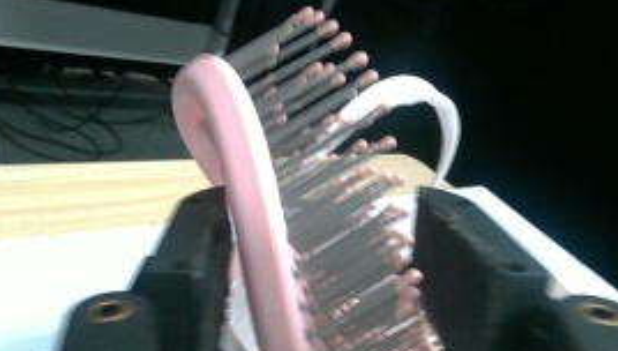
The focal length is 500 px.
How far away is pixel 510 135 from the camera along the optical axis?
1404 mm

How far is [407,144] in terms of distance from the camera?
161.6cm

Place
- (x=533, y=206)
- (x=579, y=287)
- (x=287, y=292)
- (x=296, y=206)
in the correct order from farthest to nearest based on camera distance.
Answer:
1. (x=533, y=206)
2. (x=579, y=287)
3. (x=296, y=206)
4. (x=287, y=292)

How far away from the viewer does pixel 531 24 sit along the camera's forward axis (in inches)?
53.31

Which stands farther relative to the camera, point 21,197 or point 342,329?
point 21,197

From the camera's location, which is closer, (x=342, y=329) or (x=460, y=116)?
(x=342, y=329)

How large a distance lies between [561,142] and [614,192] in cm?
17.4

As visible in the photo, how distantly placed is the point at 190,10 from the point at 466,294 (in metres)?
1.809

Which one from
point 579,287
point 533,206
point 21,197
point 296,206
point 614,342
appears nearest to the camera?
point 614,342

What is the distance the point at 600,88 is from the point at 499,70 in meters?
0.266

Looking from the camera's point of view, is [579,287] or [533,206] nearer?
[579,287]

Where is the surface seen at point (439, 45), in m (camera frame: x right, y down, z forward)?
(0.388, -0.390, 1.545)

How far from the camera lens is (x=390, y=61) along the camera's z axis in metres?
1.532

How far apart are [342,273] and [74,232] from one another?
21.4cm

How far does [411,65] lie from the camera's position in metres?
1.538

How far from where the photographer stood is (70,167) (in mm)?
347

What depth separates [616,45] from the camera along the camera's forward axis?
3.950 feet

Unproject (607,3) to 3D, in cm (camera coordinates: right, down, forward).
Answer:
(69.1, -39.8, 121.7)

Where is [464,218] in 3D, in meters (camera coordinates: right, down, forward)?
(0.029, 0.008, 0.095)

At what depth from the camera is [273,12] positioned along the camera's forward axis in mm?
2162

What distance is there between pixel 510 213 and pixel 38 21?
137.4 centimetres

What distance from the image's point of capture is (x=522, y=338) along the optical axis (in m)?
0.080

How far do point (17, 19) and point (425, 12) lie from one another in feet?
3.728
